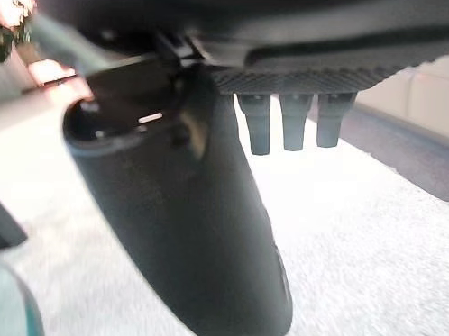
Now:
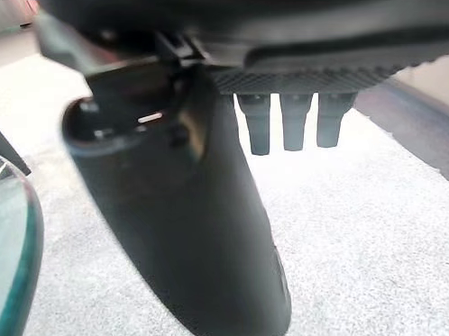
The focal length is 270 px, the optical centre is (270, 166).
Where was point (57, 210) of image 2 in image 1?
[55, 279]
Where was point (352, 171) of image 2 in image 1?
[362, 211]
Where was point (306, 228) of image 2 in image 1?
[323, 279]
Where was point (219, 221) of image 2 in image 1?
on the gripper
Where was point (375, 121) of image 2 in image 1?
[376, 157]
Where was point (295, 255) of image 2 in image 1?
[315, 312]
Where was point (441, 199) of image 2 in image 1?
out of view
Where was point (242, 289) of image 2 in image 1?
on the gripper
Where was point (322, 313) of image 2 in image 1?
out of view
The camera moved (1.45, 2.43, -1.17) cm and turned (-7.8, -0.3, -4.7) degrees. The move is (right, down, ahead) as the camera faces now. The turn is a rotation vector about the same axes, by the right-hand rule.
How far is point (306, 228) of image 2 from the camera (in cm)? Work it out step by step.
Match in image 1: (323, 279)
Lens distortion: small
Corrected for the turn = (323, 279) rotated by (7.8, 0.3, 4.7) degrees = (314, 242)
Disparity in y = 242 - 228 = 14 px
Pixels from centre = 242 - 166 = 76 px
Depth = (focal length * move down - pixels from centre * move ahead) / disparity = (270 * 2.43 - 76 * (-1.17)) / 14 = (656.1 - (-88.92)) / 14 = 745.02 / 14 = 53.2 cm
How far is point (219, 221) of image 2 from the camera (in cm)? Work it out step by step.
Match in image 1: it moves with the camera, so can't triangulate
Depth ~ 6.9 cm
